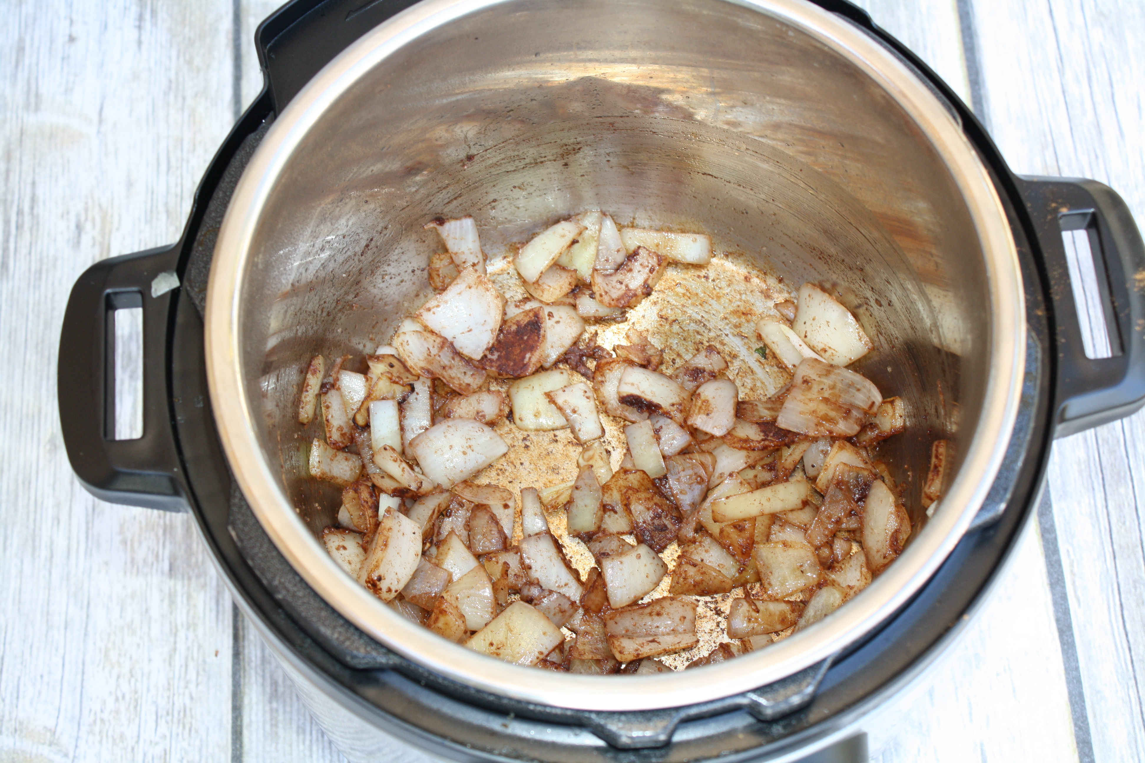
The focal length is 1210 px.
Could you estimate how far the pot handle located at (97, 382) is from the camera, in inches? 13.7 in
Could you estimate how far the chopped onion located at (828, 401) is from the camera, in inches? 16.7 in
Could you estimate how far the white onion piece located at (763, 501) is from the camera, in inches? 16.8 in
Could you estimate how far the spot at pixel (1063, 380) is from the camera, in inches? 13.2 in
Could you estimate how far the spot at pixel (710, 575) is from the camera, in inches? 16.4 in
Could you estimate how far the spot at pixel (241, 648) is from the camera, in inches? 17.4 in
